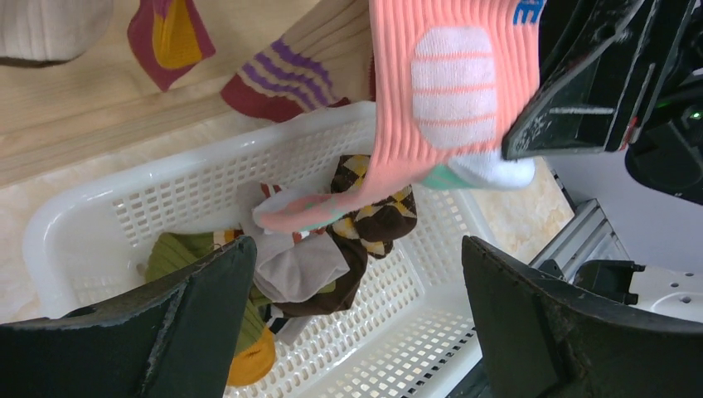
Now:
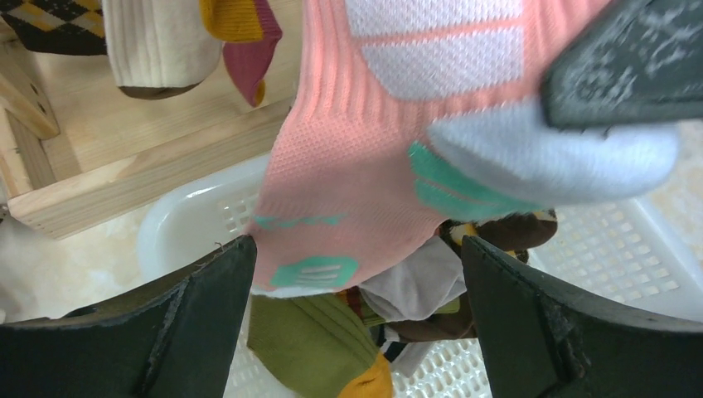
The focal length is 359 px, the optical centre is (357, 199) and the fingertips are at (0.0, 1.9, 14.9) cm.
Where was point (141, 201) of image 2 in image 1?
[7, 181]
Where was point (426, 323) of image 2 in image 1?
[306, 303]
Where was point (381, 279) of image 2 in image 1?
[271, 267]
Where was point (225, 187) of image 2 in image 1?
[123, 189]
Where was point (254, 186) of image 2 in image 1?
[153, 186]
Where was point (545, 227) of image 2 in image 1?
[406, 223]
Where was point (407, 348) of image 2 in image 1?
[289, 322]
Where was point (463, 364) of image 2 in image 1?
[335, 331]
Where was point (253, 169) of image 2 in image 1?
[152, 171]
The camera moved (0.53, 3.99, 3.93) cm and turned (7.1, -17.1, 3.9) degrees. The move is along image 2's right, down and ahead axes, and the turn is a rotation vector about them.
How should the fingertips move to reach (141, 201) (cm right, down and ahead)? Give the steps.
Same point in image 1: (7, 181)
Lens distortion: small
Corrected for the turn = (7, 181) rotated by (-7.1, 17.1, -3.9) degrees = (173, 241)
Disparity in y = 241 - 201 = 40 px
Pixels from centre = 241 - 199 = 42 px
Depth = (focal length × move down - pixels from centre × move ahead) / disparity = (359 × 3.99 - 42 × 3.93) / 40 = (1432.41 - 165.06) / 40 = 1267.35 / 40 = 31.7 cm
Right of the camera ≈ -19.3 cm
Down from the camera ≈ 0.2 cm
Offset = (right, down, depth) - fingertips = (-19.3, 0.2, 31.7) - (0.0, 1.9, 14.9) = (-19.3, -1.7, 16.8) cm
Between the fingers? no
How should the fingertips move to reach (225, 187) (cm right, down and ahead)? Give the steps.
Same point in image 1: (123, 189)
Lens distortion: small
Corrected for the turn = (123, 189) rotated by (-7.1, 17.1, -3.9) degrees = (254, 243)
Disparity in y = 243 - 187 = 56 px
Pixels from centre = 243 - 199 = 44 px
Depth = (focal length × move down - pixels from centre × move ahead) / disparity = (359 × 3.99 - 44 × 3.93) / 56 = (1432.41 - 172.92) / 56 = 1259.49 / 56 = 22.5 cm
Right of the camera = (x - centre x) × depth / focal length = (225 - 357) × 22.5 / 359 = -8.3 cm
Down from the camera = (y - centre y) × depth / focal length = (187 - 199) × 22.5 / 359 = -0.8 cm
Offset = (right, down, depth) - fingertips = (-8.3, -0.8, 22.5) - (0.0, 1.9, 14.9) = (-8.3, -2.7, 7.6) cm
Between the fingers? no
